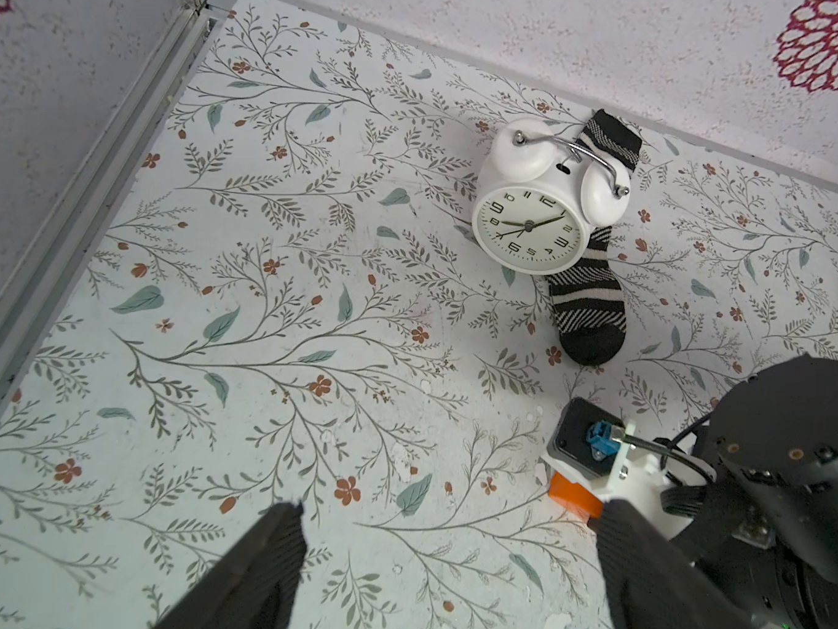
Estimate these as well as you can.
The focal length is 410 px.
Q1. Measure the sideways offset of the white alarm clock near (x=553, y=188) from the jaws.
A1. 3 in to the right

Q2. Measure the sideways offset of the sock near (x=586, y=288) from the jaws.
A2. 5 in to the right

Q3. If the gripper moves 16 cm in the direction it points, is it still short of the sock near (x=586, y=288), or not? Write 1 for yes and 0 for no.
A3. 1

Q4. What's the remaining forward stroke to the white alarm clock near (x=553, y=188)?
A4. 10 in

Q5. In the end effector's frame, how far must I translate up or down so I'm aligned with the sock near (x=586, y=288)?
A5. 4 in down

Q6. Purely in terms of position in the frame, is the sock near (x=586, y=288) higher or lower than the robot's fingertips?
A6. higher

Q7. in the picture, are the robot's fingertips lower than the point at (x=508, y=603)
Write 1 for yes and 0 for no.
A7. 0

